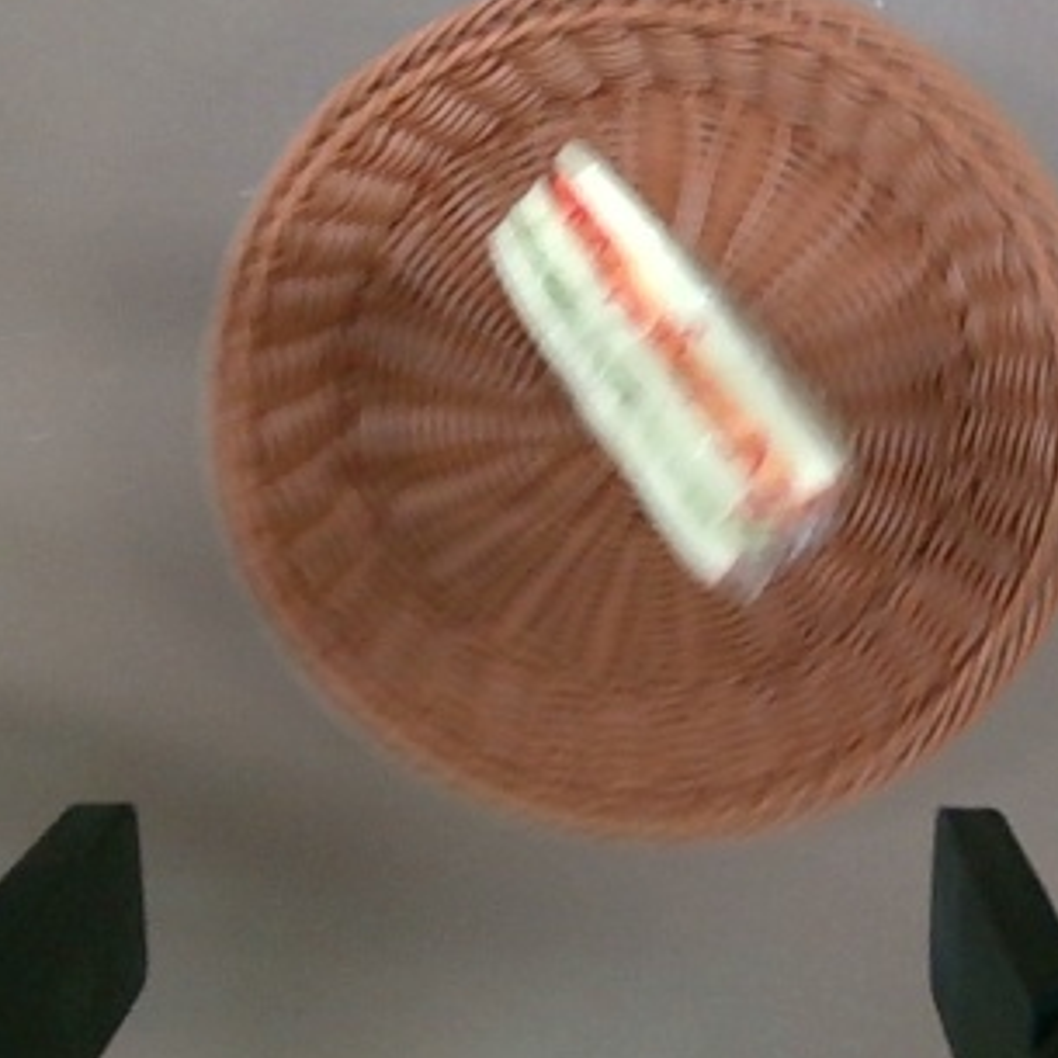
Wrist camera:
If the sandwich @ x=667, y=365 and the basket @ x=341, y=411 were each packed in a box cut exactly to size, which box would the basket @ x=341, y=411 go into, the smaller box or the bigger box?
the bigger box
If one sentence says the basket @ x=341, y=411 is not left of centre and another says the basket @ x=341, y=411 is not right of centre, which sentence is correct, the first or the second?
the second
